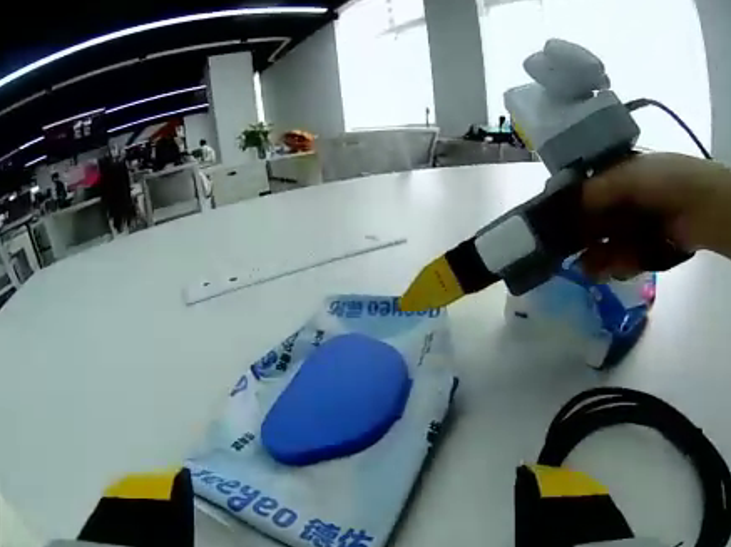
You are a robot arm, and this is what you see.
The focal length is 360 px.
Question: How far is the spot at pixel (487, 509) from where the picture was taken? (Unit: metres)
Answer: Depth: 0.131 metres.

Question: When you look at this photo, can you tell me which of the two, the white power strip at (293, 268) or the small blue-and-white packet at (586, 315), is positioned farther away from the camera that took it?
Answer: The more distant is the white power strip.

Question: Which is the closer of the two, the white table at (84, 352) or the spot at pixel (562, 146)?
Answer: Pretty sure it's the spot at pixel (562, 146).

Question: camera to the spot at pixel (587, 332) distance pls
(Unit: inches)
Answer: Roughly 8.5 inches.

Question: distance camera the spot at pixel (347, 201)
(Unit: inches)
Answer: 31.0 inches, roughly.

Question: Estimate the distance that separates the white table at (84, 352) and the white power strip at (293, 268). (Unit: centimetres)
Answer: About 27.0 centimetres.

